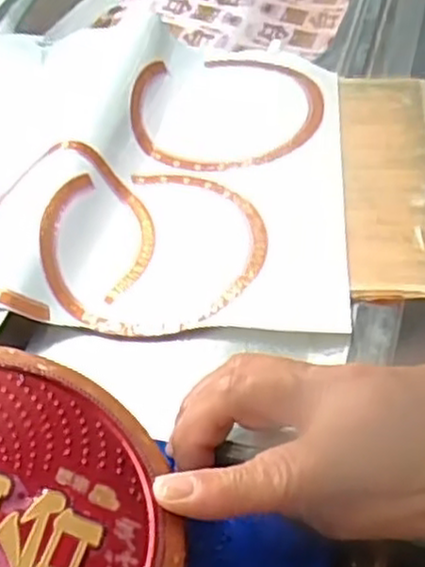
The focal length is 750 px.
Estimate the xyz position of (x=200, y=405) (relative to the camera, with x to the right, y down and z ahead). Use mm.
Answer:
(-5, 45, 274)

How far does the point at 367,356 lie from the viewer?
1.348ft

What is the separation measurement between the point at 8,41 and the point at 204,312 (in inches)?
13.03

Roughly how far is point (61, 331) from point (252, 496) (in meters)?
0.217

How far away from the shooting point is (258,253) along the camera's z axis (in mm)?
457

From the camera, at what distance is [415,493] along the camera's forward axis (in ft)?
0.855

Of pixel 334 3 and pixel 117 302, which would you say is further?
pixel 334 3

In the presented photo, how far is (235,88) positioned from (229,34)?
0.706 feet

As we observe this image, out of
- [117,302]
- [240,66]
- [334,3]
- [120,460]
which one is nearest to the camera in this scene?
[120,460]

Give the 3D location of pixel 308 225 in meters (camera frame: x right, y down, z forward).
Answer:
(0.066, -0.038, 0.543)

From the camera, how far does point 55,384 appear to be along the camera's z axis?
0.257 metres

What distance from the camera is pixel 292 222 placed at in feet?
1.772

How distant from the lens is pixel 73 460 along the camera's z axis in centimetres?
24.1

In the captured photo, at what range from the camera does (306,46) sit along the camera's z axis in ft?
2.662

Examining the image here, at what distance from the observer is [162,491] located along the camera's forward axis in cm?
24.0

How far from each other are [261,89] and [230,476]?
1.361 feet

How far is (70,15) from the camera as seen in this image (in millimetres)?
830

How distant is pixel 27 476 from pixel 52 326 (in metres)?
0.201

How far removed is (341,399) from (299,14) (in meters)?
0.651

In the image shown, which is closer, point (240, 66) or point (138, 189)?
point (138, 189)

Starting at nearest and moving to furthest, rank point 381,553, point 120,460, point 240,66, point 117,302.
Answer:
1. point 120,460
2. point 381,553
3. point 117,302
4. point 240,66

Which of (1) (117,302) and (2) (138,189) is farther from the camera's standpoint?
(2) (138,189)

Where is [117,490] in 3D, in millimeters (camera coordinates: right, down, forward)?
(-31, 68, 240)
